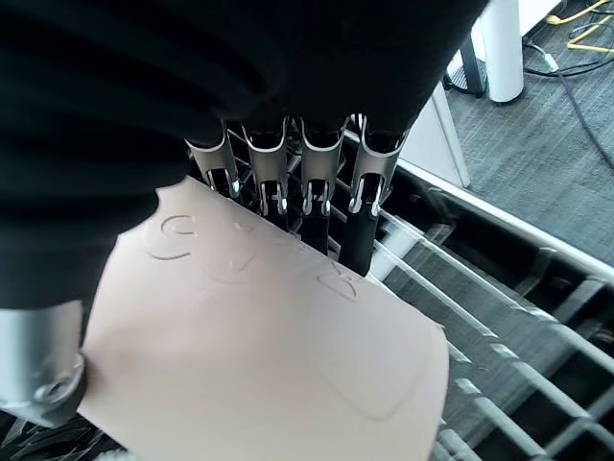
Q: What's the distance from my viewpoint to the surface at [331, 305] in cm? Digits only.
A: 9.1
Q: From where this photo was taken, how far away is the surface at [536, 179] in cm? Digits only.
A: 57.5
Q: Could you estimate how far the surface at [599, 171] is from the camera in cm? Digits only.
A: 52.9
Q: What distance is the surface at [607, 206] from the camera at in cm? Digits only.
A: 51.0
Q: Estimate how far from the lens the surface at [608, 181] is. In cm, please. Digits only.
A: 51.8
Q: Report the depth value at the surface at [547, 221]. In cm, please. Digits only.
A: 55.2
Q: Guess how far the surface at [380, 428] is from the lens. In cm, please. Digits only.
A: 7.4
